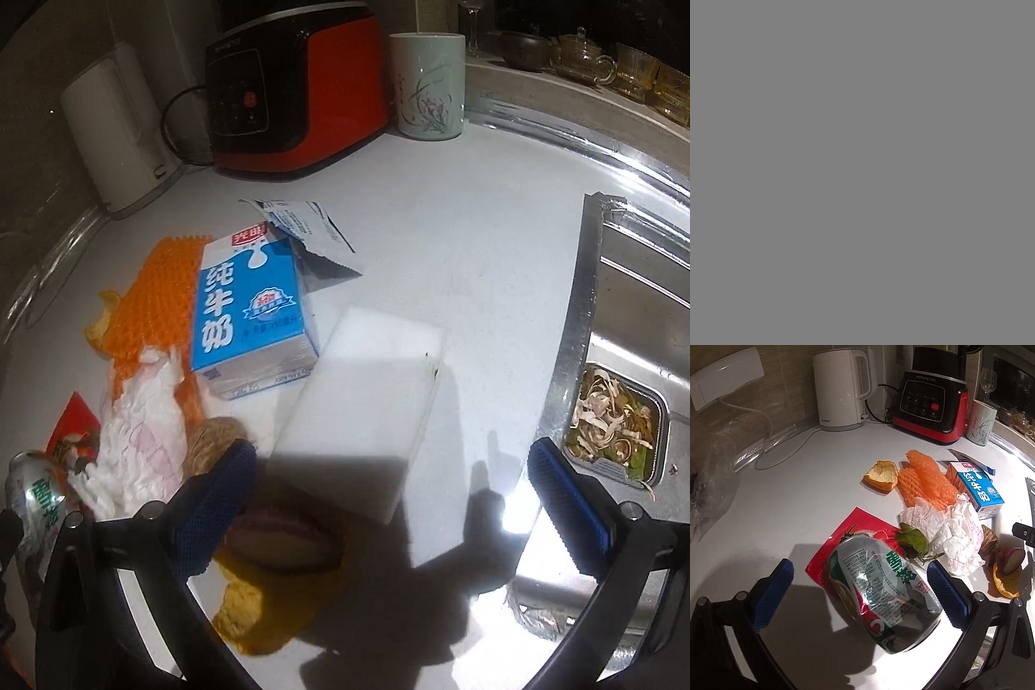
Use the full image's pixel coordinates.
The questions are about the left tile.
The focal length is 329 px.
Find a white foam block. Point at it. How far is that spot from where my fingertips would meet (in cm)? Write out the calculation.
Where the fingertips would meet: pixel (393, 439), depth ≈ 12.9 cm
White foam block: pixel (364, 402), depth ≈ 15.2 cm
Forward = object depth − fingertip depth = 15.2 − 12.9 = 2.3 cm
Right of the fingertips ≈ -1.4 cm
Down from the fingertips ≈ -1.2 cm
Total distance = √(forward² + right² + down²) = √(2.3² + (-1.4)² + (-1.2)²) = 2.9 cm
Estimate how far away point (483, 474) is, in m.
0.143
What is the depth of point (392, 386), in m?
0.157
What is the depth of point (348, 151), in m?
0.328
